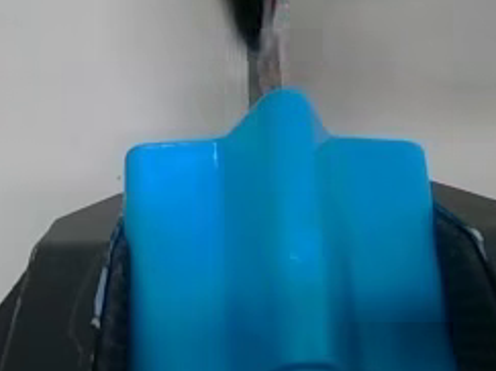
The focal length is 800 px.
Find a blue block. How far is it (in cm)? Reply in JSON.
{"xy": [284, 292], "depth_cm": 7.0}
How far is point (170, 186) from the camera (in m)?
0.08
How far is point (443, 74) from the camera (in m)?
0.11
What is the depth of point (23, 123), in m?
0.11
